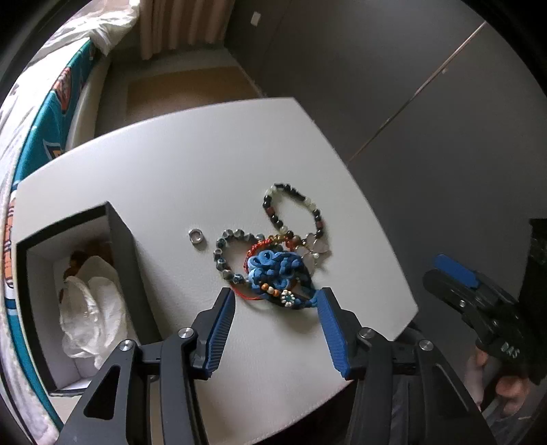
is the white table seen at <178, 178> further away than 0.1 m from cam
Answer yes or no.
yes
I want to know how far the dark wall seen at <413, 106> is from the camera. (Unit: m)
0.381 m
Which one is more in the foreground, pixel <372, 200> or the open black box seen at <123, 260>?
the open black box seen at <123, 260>
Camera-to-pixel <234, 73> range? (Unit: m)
0.950 m
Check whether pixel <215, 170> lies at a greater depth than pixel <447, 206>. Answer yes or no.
no
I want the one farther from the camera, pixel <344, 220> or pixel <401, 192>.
pixel <401, 192>
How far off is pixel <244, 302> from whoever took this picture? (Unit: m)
0.169 m
